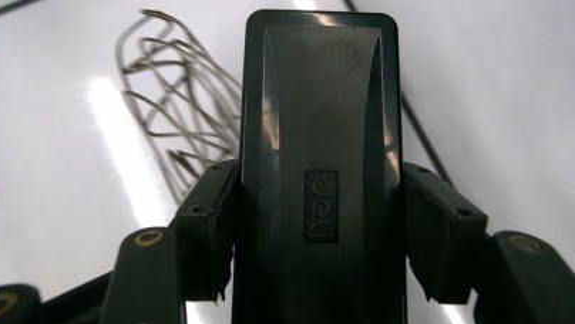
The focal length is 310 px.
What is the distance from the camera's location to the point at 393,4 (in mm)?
136

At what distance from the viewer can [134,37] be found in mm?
126

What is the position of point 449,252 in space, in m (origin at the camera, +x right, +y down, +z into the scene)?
(0.033, 0.018, 0.063)

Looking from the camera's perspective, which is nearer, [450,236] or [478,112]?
[450,236]

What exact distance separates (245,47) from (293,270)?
0.198ft

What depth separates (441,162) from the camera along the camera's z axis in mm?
126

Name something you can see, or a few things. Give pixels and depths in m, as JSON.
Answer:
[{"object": "black rectangular plastic whiteboard eraser", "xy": [318, 165], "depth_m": 0.080}]

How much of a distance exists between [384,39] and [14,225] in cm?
14.4

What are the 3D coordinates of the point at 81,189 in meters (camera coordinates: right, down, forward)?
(-0.078, 0.011, 0.116)

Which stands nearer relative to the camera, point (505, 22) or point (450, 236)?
point (450, 236)

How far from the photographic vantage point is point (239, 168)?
82 mm

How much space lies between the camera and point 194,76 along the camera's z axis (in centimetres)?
12.4

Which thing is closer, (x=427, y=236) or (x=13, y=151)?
(x=427, y=236)

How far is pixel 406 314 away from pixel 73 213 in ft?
0.387

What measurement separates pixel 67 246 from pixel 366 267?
0.108 m

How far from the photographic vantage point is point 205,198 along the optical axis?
0.228ft

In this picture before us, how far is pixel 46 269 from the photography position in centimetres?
11.2

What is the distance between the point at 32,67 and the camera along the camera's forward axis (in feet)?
0.403
